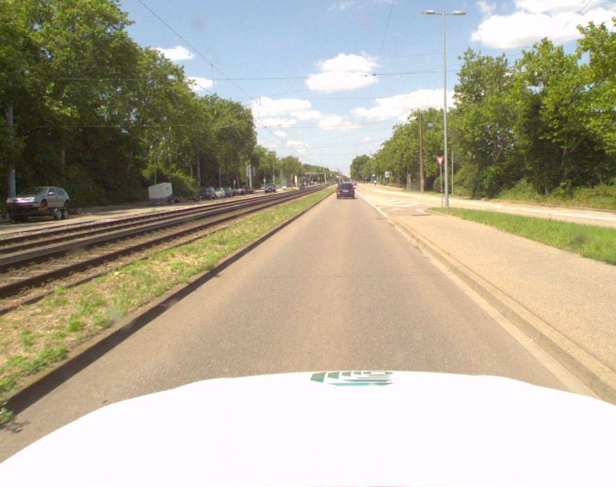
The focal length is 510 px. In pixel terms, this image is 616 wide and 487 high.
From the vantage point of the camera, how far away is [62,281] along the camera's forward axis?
28.1 feet

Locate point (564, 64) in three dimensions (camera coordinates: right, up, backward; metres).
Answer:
(16.97, 11.58, -31.10)

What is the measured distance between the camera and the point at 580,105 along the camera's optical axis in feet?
98.9

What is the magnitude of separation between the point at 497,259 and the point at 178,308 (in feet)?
16.9

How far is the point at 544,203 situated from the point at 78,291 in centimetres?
3387

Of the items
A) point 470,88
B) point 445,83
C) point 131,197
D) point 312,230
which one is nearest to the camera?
point 312,230

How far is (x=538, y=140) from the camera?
34.2m

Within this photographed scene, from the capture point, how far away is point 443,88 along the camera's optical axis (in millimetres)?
24710

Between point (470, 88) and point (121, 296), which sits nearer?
point (121, 296)

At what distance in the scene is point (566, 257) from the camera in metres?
8.13

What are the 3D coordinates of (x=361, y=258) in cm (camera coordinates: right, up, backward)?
(111, -27, -1020)

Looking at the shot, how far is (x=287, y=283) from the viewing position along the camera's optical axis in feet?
25.7

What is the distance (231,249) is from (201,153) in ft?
236

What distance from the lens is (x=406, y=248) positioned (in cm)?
1133

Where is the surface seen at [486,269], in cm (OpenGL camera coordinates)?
(276, -39, -769)

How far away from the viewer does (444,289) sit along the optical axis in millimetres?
7026

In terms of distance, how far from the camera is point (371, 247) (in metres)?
11.9

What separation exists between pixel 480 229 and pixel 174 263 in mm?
8092

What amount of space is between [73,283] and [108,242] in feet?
24.3

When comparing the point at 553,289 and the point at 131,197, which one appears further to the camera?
the point at 131,197

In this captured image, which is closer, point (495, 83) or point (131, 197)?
point (495, 83)

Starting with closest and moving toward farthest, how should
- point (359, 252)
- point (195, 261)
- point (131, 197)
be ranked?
point (195, 261) → point (359, 252) → point (131, 197)

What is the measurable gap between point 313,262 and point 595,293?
5135 mm
